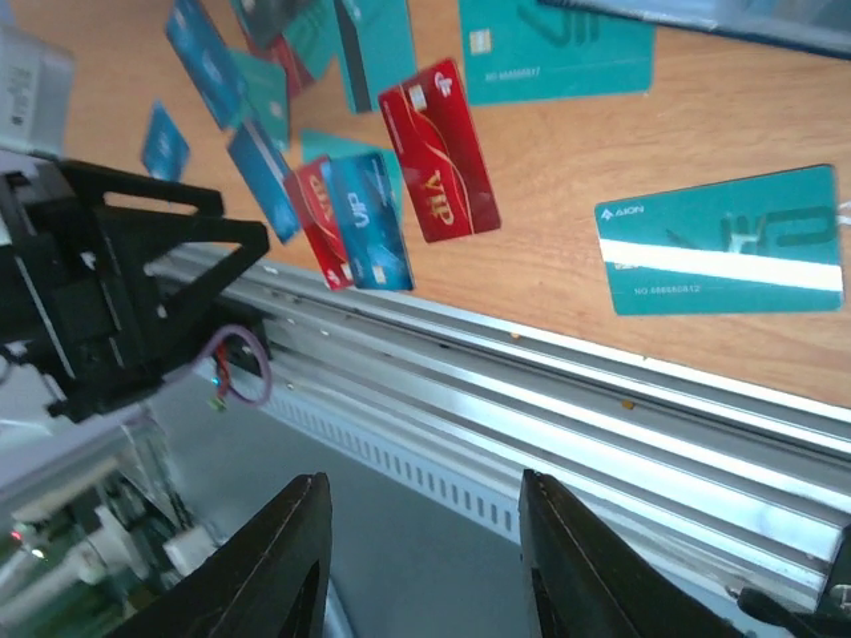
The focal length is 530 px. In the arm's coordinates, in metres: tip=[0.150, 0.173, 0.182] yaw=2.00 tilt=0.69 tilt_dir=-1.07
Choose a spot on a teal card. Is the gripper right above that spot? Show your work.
Teal card: at (749, 245)
Going straight down, the gripper lands at: (696, 243)
Offset right in the image ~ 0.019 m
Offset up in the image ~ 0.003 m
Image right, in the arm's axes = (cos(yaw), sin(yaw)) = (cos(2.00), sin(2.00)) = (-0.416, 0.909)
Image up, in the arm's axes = (-sin(yaw), cos(yaw)) = (-0.909, -0.416)
Move = offset right * image right + offset up * image up = 0.019 * (-0.416, 0.909) + 0.003 * (-0.909, -0.416) = (-0.011, 0.016) m
Target = tip + move = (0.150, 0.173) + (-0.011, 0.016) = (0.139, 0.189) m
Length of the move = sqrt((-0.011)**2 + 0.016**2) = 0.019 m
Lined up (within 0.02 m)? 0.019 < 0.02, so yes
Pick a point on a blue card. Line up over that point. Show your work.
Blue card: at (359, 185)
Going straight down, the gripper lands at: (696, 243)
Offset right in the image ~ -0.191 m
Offset up in the image ~ -0.007 m (measured in the arm's xy plane; from this camera angle, the point appears above the landing spot)
Image right, in the arm's axes = (cos(yaw), sin(yaw)) = (cos(2.00), sin(2.00)) = (-0.416, 0.909)
Image up, in the arm's axes = (-sin(yaw), cos(yaw)) = (-0.909, -0.416)
Move = offset right * image right + offset up * image up = -0.191 * (-0.416, 0.909) + (-0.007) * (-0.909, -0.416) = (0.086, -0.171) m
Target = tip + move = (0.150, 0.173) + (0.086, -0.171) = (0.236, 0.002) m
Length of the move = sqrt(0.086**2 + (-0.171)**2) = 0.191 m
Lined up to begin with (within 0.02 m)? 0.191 >= 0.02, so no
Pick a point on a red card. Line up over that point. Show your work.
Red card: at (427, 112)
Going straight down, the gripper lands at: (696, 243)
Offset right in the image ~ -0.137 m
Offset up in the image ~ 0.040 m
Image right, in the arm's axes = (cos(yaw), sin(yaw)) = (cos(2.00), sin(2.00)) = (-0.416, 0.909)
Image up, in the arm's axes = (-sin(yaw), cos(yaw)) = (-0.909, -0.416)
Move = offset right * image right + offset up * image up = -0.137 * (-0.416, 0.909) + 0.040 * (-0.909, -0.416) = (0.021, -0.141) m
Target = tip + move = (0.150, 0.173) + (0.021, -0.141) = (0.171, 0.032) m
Length of the move = sqrt(0.021**2 + (-0.141)**2) = 0.143 m
Lined up to begin with (within 0.02 m)? 0.143 >= 0.02, so no
